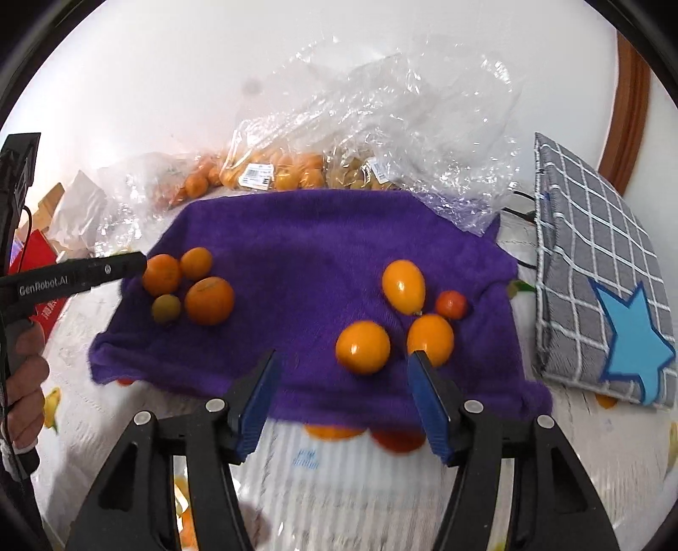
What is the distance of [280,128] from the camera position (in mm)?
320

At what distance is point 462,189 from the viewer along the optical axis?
21.8 centimetres

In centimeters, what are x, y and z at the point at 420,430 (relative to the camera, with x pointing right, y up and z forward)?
(4.7, -8.8, 14.0)

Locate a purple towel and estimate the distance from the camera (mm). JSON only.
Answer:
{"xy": [305, 237], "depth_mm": 258}

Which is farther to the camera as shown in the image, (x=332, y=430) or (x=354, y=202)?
(x=354, y=202)

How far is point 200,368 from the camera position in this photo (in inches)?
6.87

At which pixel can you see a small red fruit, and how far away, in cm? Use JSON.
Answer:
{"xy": [451, 304], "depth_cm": 17.5}

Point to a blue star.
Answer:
(635, 343)

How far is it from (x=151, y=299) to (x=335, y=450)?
0.219 m

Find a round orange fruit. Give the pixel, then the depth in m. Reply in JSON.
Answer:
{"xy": [362, 346], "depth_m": 0.155}

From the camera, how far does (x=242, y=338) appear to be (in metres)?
0.191

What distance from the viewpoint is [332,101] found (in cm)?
29.2

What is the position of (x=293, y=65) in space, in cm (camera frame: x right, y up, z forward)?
(-7.3, 32.8, 27.7)

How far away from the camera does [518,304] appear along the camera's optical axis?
0.197m

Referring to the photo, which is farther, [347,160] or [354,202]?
[347,160]

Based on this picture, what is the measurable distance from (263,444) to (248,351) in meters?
0.070

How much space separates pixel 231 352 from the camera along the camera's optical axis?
183mm

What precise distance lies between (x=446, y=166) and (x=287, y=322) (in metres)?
0.211

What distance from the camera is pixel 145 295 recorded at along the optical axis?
20.7cm

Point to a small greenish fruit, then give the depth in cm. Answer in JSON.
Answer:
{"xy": [166, 307], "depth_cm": 19.3}

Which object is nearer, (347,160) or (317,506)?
(317,506)

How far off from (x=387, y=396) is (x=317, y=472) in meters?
0.067
